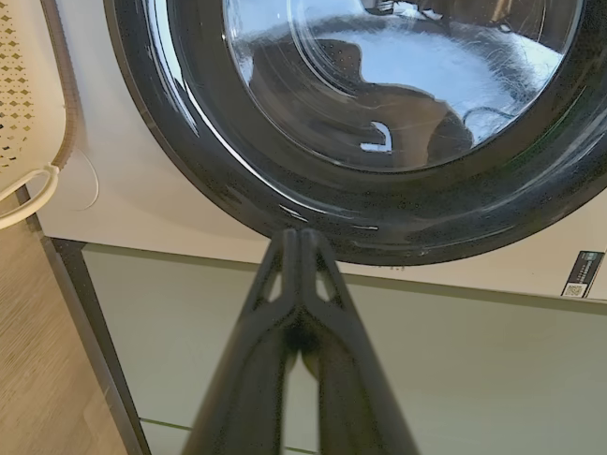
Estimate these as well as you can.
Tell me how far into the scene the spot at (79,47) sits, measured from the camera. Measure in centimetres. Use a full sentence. The camera sees the spot at (79,47) at a depth of 45.4 centimetres.
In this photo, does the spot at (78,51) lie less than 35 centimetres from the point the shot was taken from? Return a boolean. false
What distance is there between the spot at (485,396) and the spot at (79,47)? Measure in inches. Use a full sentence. From the spot at (485,396) to the spot at (79,47) it is 25.5 inches.
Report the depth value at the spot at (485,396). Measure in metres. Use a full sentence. From where the picture was taken, the spot at (485,396) is about 0.628 metres away.
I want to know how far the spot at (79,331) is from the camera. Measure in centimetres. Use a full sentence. Along the camera's viewing axis, the spot at (79,331) is 79.4 centimetres out.
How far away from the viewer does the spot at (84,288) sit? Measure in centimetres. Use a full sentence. The estimated depth of the spot at (84,288) from the camera is 70.6 centimetres.
